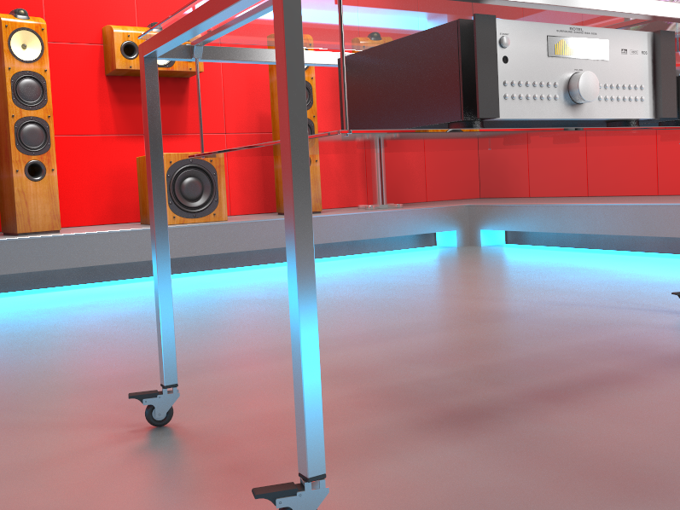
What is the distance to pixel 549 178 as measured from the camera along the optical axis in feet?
16.5

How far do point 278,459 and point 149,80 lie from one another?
2.19ft

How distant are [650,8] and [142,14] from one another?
3.61m

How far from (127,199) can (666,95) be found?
11.4 ft

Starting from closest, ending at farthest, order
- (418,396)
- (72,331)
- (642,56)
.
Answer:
(642,56), (418,396), (72,331)

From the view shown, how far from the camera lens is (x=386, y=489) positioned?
1038 mm

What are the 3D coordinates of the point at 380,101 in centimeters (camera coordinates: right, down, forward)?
(7, -25, 123)

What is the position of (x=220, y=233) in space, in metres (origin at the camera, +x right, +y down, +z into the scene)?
(-0.59, -0.11, 3.72)

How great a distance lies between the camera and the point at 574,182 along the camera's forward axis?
15.9 feet

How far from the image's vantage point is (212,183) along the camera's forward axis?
3873 mm

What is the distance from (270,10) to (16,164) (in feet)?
8.94

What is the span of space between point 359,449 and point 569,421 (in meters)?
0.36

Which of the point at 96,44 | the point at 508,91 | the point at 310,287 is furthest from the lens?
the point at 96,44

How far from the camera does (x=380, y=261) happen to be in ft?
12.9

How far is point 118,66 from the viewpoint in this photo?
396cm

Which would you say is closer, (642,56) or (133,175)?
(642,56)

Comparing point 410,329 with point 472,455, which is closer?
point 472,455

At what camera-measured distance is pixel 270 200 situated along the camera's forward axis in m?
4.73

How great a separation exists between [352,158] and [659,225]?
7.06ft

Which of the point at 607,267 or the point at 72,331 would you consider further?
the point at 607,267

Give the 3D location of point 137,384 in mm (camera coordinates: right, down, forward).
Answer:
(-443, 283, 1662)

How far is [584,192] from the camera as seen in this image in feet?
15.7

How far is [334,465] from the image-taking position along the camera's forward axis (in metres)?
1.13
